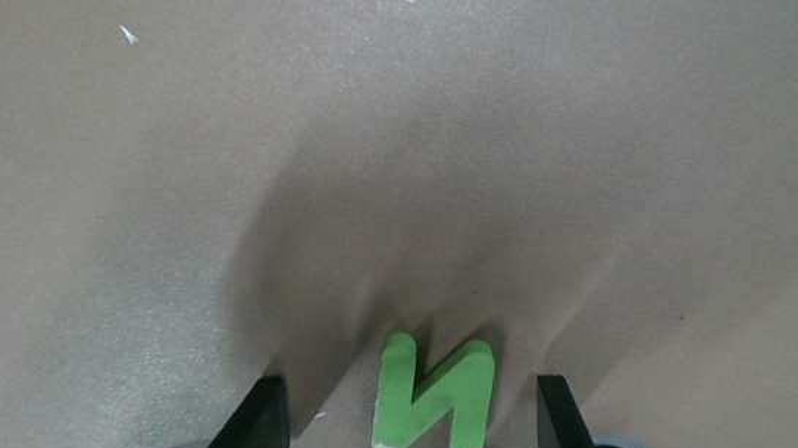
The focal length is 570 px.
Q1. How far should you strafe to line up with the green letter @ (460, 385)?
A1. Right 14 mm.

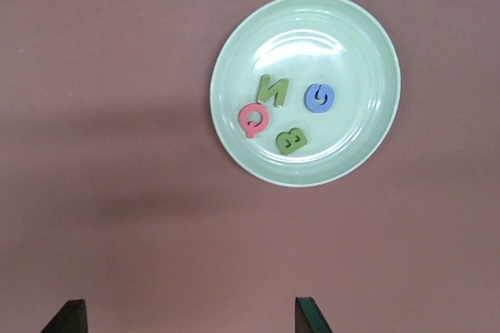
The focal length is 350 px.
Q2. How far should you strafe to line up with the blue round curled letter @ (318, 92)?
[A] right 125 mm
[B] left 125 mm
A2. [A]

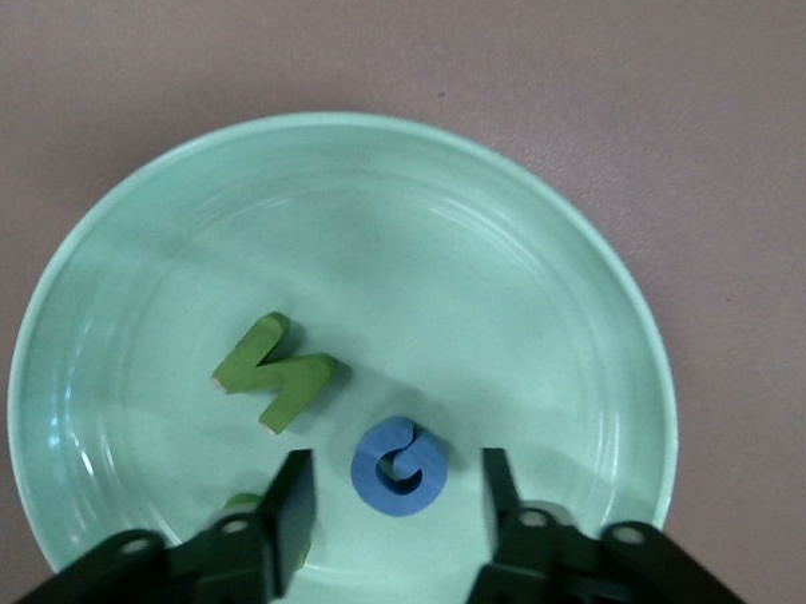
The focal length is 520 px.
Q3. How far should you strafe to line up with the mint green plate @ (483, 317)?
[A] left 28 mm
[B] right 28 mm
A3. [B]

